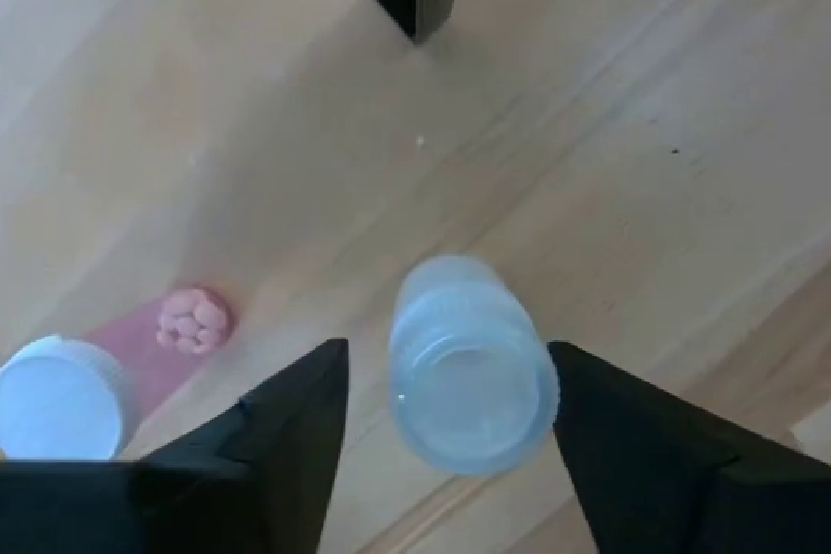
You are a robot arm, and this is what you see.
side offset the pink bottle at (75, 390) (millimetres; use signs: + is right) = -71
